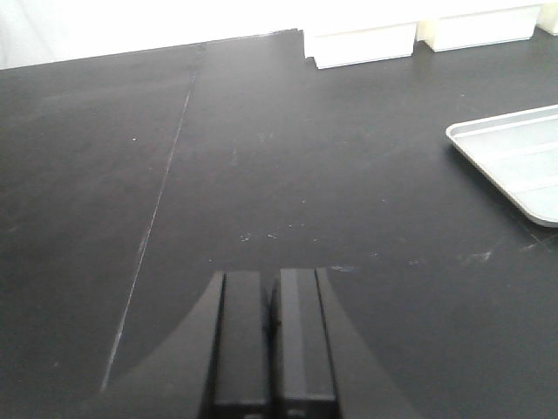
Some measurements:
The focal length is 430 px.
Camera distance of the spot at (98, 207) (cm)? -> 38.7 cm
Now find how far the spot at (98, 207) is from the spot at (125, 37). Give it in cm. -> 47.2 cm
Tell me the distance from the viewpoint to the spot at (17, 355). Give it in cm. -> 26.6 cm
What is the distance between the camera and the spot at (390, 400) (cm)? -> 6.6 cm
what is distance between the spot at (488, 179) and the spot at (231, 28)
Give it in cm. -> 54.7 cm
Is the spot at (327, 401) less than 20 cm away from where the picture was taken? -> yes
